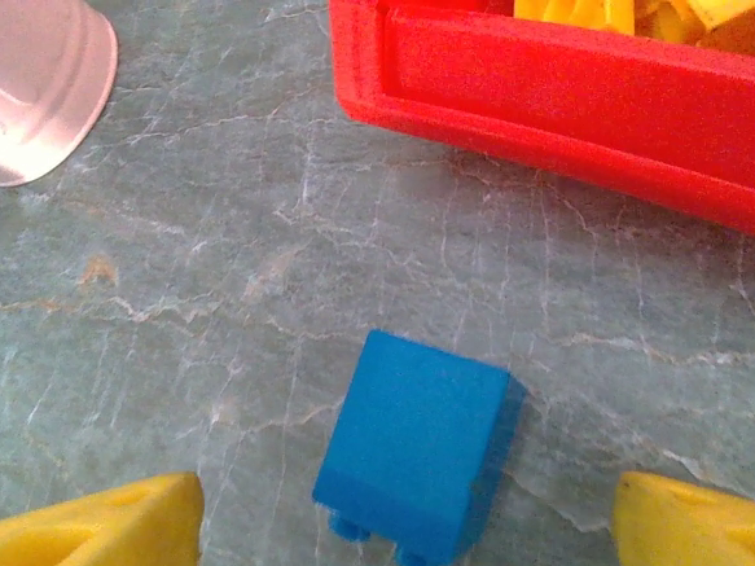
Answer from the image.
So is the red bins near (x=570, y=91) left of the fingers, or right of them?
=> right
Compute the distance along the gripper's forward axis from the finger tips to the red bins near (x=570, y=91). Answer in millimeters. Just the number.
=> 40
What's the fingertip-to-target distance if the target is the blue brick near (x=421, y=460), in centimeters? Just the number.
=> 0.8
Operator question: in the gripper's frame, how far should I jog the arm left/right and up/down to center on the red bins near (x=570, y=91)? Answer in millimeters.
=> right by 32 and up by 67
